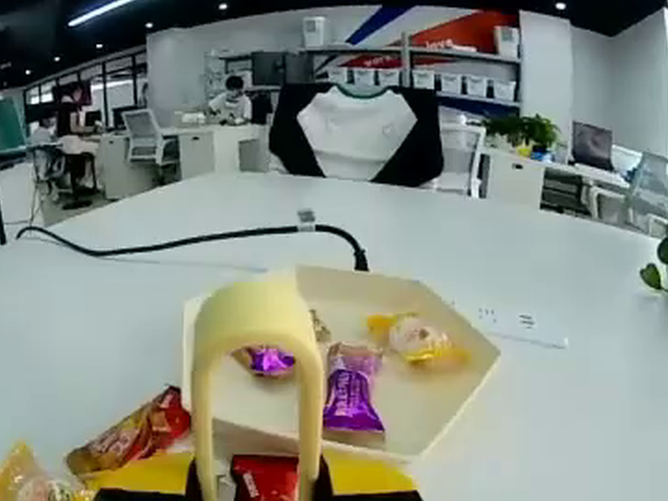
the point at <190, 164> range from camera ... 3.195 meters
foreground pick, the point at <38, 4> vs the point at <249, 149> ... The point at <38, 4>
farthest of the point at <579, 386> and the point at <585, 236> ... The point at <585, 236>
